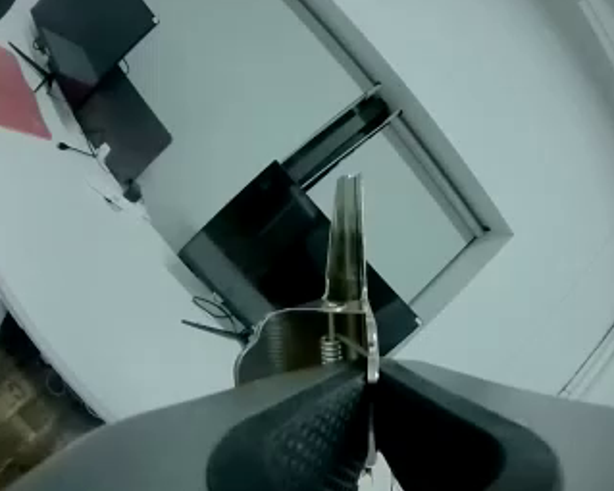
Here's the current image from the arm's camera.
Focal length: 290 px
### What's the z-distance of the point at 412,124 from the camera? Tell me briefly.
Close to 1.102 m.

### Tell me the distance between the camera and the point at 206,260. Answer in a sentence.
I'd say 0.791 m.

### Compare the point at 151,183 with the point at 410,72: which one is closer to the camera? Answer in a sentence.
The point at 410,72 is nearer.

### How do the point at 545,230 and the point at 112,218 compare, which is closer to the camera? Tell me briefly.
Going with the point at 112,218.

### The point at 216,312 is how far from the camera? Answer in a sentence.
I'd estimate 0.909 m.

